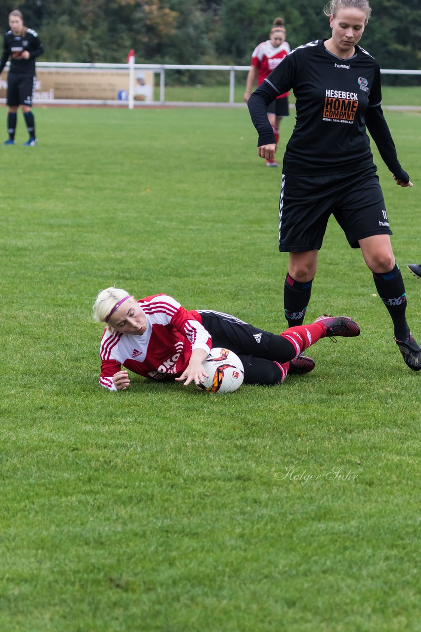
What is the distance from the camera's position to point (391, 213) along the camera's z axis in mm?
22453

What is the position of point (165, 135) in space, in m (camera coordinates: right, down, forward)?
(-1.10, -4.47, 44.84)

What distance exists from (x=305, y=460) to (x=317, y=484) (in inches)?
21.3

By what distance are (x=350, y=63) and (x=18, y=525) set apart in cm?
434

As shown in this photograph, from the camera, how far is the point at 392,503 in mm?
6816

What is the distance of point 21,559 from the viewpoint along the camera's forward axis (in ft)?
19.7

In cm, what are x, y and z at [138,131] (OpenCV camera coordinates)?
(-185, -475, 4669)

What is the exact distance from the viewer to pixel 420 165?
32156mm

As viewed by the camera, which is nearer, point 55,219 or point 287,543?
point 287,543

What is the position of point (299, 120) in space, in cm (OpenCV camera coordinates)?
(50, -111, 1027)

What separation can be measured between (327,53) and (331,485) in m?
3.55

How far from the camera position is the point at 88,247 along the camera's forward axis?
1764 centimetres

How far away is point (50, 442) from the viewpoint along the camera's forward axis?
26.7 feet

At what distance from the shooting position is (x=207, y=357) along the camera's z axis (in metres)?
9.67

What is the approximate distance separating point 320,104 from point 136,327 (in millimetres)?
1664

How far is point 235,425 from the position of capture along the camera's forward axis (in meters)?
8.58

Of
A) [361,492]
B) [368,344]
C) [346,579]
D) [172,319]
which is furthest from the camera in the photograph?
[368,344]

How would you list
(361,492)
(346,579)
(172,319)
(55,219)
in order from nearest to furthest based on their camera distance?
(346,579) → (361,492) → (172,319) → (55,219)

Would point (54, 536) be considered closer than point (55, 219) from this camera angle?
Yes

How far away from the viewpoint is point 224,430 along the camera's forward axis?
8422 millimetres

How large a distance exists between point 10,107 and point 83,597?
3061cm

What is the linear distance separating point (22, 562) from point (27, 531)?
16.9 inches

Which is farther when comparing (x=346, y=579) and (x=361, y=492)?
(x=361, y=492)
